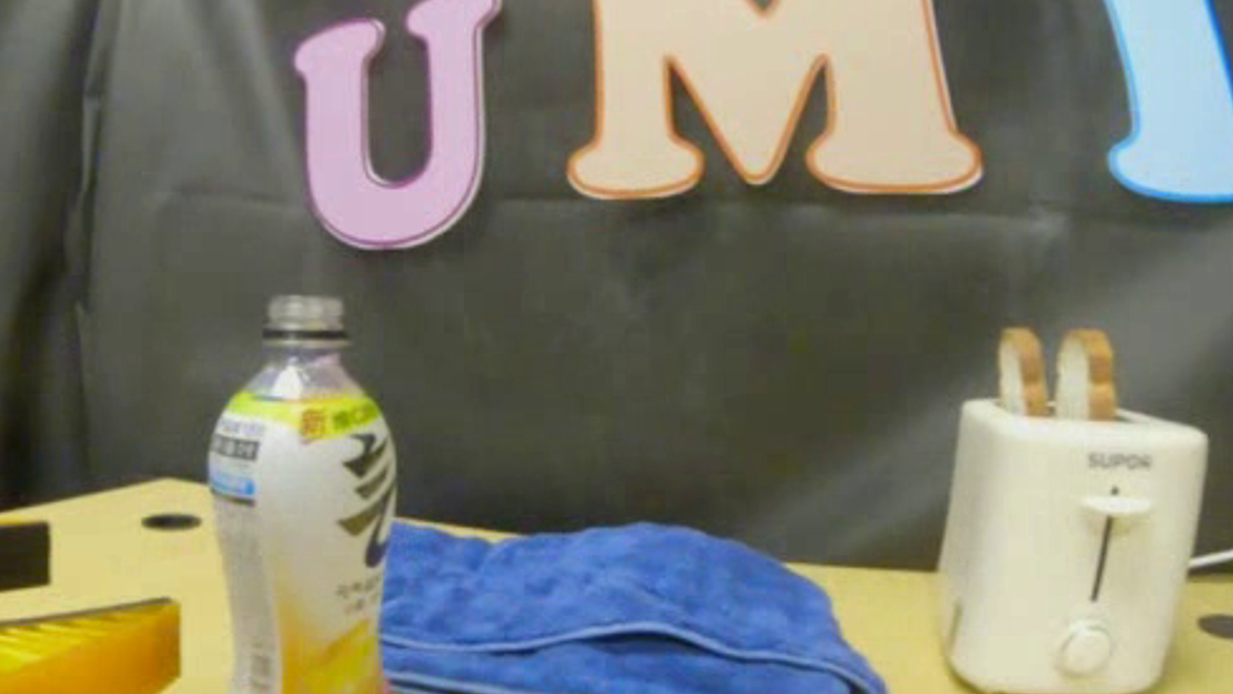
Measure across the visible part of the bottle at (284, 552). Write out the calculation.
True size ≈ 5.6 cm
Opposite edges: (220, 552), (384, 552)
Size in pixels = 384 − 220 = 164 px
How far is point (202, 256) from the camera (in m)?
0.96
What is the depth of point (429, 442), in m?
0.88
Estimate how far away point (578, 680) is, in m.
0.38
